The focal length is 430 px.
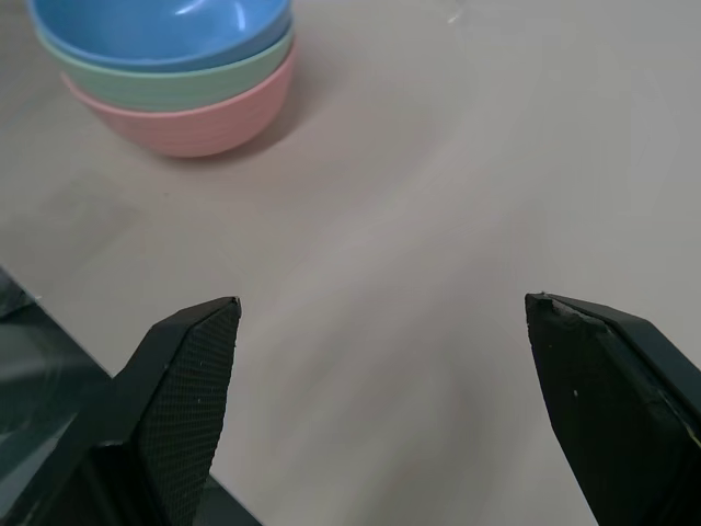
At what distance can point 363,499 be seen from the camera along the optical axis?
0.579 ft

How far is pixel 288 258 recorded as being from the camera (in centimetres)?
23.5

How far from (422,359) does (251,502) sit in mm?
96

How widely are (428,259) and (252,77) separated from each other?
0.429 ft

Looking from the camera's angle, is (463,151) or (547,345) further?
(463,151)

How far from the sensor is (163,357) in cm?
6.8

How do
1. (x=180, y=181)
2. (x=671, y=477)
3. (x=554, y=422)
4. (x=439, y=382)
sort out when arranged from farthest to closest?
(x=180, y=181) → (x=439, y=382) → (x=554, y=422) → (x=671, y=477)

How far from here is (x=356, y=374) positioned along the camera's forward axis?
0.204m

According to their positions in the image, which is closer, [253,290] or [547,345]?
[547,345]

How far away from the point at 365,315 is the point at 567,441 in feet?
0.469

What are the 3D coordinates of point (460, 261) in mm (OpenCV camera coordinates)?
(63, 0, 236)

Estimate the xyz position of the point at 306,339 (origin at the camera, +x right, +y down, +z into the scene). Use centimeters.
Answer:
(-1.9, 3.8, 21.2)

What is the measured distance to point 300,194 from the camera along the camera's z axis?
0.844 feet

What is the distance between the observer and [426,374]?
203 millimetres

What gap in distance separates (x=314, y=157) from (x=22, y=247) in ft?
0.567

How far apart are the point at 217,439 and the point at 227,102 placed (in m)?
0.176

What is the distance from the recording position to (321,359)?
20.7 centimetres

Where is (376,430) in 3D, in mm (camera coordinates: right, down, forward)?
(14, 74, 191)

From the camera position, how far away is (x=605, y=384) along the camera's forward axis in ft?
0.228

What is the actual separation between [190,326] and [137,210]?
7.89 inches

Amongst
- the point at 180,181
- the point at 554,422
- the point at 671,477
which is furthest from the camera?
the point at 180,181

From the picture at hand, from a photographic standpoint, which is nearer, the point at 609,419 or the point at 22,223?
the point at 609,419

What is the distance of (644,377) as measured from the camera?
2.51 inches
